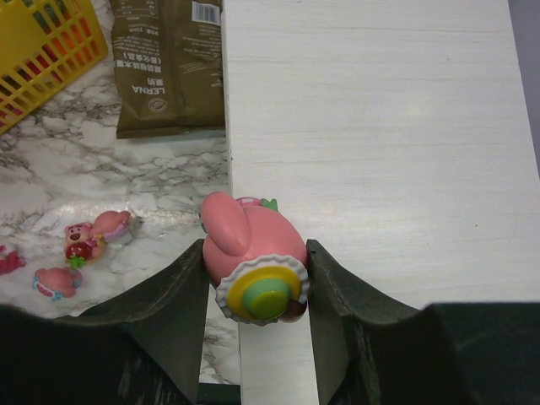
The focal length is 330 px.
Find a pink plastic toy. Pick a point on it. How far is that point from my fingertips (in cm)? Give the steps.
Where the fingertips would meet: at (258, 248), depth ≈ 14.9 cm
Pink plastic toy: at (56, 283), depth ≈ 44.0 cm
Ahead = object depth − fingertip depth = 44.0 − 14.9 = 29.1 cm
Right of the fingertips ≈ -28.3 cm
Down from the fingertips ≈ 8.6 cm
Straight-line distance = √(ahead² + right² + down²) = √(29.1² + (-28.3)² + 8.6²) = 41.5 cm
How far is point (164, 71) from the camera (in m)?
0.51
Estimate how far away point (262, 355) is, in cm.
17.5
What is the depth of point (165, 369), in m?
0.08
